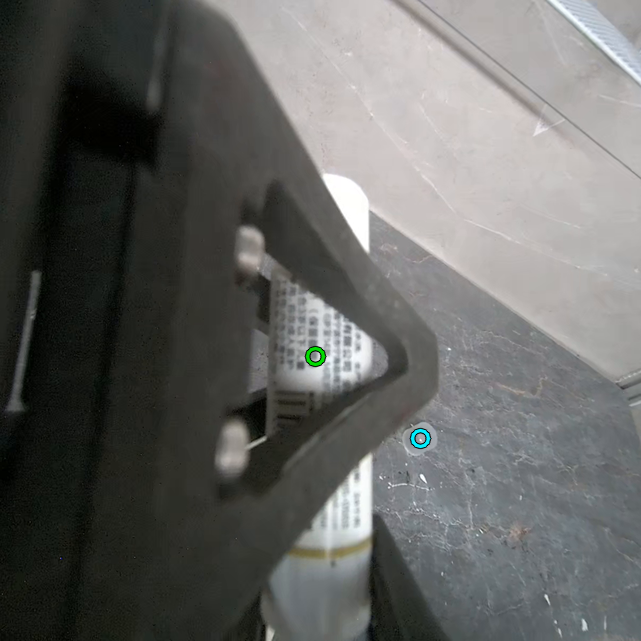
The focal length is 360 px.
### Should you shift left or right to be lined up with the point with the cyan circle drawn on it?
Right.

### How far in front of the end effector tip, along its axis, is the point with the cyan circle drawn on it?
20.4cm.

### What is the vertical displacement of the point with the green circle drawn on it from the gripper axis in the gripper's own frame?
Up: 4.7cm.

